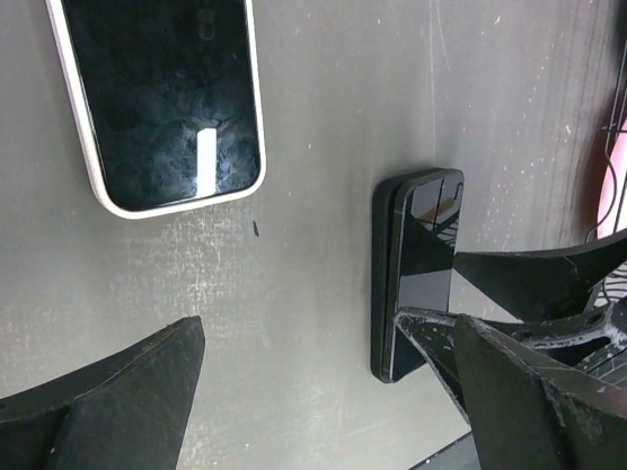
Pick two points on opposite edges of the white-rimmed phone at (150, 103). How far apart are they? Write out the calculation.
Real size ≈ 7.6 cm
Edge pixels: (73, 111), (260, 94)
Size in pixels = √((260 − 73)² + (111 − 94)²) = 188 px
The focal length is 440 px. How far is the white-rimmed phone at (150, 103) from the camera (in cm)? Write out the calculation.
Depth = focal length × real size / size in pixels = 440 × 7.6 / 188 = 17.8 cm
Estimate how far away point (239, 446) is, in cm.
26.4
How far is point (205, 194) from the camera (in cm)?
19.4
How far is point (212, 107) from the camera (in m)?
0.18
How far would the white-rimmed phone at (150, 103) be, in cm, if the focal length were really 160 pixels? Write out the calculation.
Depth = focal length × real size / size in pixels = 160 × 7.6 / 188 = 6.5 cm
